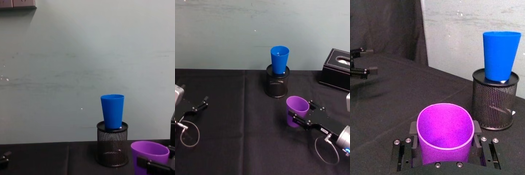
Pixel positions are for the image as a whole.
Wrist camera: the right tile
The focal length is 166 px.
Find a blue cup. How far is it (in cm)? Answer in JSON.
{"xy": [501, 56], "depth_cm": 27.2}
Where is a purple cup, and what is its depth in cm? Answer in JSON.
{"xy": [445, 137], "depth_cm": 17.5}
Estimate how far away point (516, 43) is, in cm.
26.4
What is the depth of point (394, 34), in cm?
94.0
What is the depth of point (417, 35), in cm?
103.6
